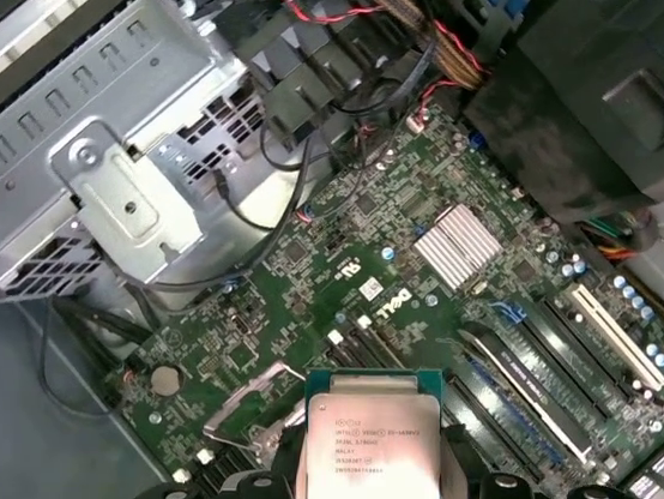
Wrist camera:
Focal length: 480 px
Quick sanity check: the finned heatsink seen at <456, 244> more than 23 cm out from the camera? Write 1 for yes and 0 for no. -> 1
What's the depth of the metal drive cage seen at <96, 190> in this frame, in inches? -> 9.9 in
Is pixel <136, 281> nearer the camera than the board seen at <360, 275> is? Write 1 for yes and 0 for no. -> 1
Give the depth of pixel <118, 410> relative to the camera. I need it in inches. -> 12.8 in
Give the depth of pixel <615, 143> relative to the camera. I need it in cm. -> 20.2 cm
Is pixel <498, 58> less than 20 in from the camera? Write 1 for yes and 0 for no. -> 1
